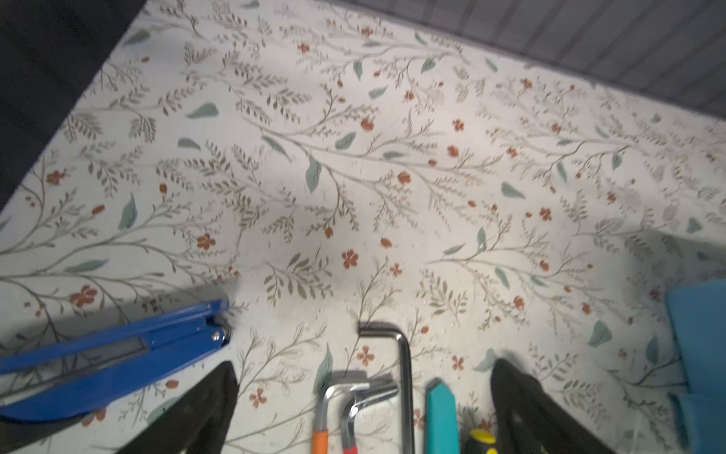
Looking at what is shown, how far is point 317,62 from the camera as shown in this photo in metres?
0.320

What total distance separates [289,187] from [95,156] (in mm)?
175

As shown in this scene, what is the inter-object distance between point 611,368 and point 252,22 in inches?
21.13

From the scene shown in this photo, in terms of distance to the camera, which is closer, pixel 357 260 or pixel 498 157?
pixel 357 260

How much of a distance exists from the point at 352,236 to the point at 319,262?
0.131 feet

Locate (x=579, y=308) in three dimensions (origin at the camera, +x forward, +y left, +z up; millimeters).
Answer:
(269, -225, -79)

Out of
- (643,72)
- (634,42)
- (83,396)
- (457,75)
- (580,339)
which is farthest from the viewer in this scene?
(643,72)

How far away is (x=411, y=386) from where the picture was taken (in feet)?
0.701

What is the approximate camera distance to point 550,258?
28.3cm

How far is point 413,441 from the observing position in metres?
0.203

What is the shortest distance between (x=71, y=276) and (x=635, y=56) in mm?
744

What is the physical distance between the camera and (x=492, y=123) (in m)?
0.336

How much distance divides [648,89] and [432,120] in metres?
0.433

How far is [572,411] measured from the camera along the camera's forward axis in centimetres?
23.3

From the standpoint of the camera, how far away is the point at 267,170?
0.860ft

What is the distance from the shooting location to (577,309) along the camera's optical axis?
26.8 centimetres

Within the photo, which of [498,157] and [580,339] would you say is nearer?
[580,339]

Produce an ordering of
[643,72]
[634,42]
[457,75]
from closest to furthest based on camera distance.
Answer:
[457,75] < [634,42] < [643,72]

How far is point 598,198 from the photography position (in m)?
0.324

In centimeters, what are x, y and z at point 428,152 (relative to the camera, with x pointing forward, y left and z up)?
(30.4, -7.7, 8.2)

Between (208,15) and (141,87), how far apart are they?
0.123m

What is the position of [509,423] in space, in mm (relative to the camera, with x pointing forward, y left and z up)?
(83, -47, -59)

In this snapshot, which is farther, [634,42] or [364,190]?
[634,42]
